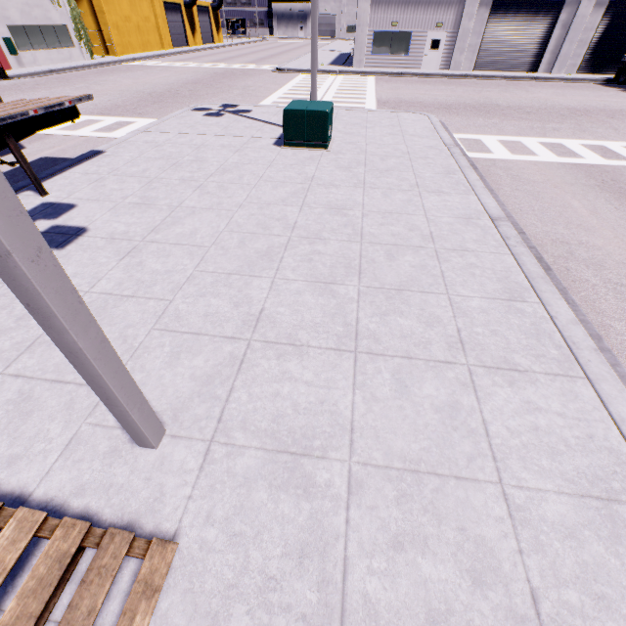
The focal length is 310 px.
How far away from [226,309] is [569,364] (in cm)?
412

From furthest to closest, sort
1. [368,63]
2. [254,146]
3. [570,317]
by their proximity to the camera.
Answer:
[368,63]
[254,146]
[570,317]

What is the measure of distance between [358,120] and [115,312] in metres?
11.9

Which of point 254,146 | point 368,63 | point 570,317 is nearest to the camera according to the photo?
point 570,317

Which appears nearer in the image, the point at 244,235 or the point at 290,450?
the point at 290,450

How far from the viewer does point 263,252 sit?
5.14m

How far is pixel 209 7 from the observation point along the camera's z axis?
49.7 metres

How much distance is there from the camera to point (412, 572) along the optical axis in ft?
7.11

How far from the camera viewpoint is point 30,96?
1653cm

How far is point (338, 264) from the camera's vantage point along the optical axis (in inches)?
194

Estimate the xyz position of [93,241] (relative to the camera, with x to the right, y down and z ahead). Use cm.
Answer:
(-377, -123, 538)

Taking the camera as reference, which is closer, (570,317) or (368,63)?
(570,317)

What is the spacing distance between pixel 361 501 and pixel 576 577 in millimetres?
1508

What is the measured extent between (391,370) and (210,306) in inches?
96.1

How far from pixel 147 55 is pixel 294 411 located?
44.9 meters

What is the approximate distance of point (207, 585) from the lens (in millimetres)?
2104

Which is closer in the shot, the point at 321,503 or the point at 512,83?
the point at 321,503

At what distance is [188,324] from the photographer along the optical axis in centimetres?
391

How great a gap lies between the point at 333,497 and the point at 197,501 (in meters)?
1.08

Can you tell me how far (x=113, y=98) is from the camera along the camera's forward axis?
16.5 metres

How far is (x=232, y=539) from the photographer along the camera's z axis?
2291 millimetres

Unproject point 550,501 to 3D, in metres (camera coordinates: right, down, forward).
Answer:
(1.90, 1.51, 2.50)

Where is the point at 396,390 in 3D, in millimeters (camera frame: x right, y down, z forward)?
(866, 805, 3242)
